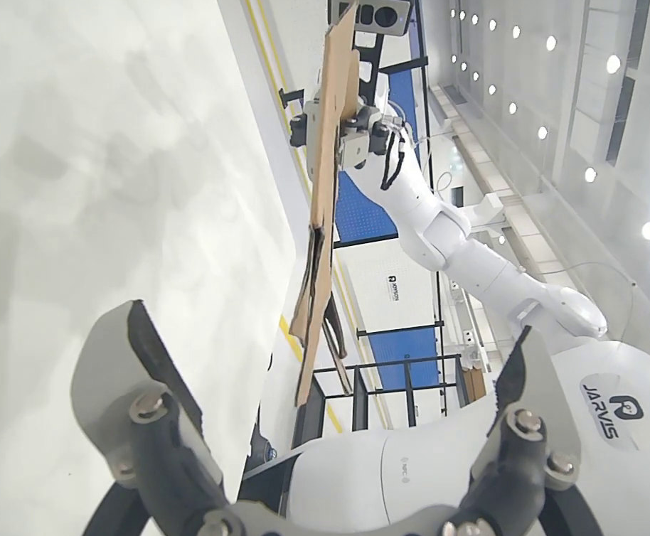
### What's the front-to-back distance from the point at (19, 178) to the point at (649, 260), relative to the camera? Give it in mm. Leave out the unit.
3304

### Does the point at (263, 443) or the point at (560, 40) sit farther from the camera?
point at (560, 40)

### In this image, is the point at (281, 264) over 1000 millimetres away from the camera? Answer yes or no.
No

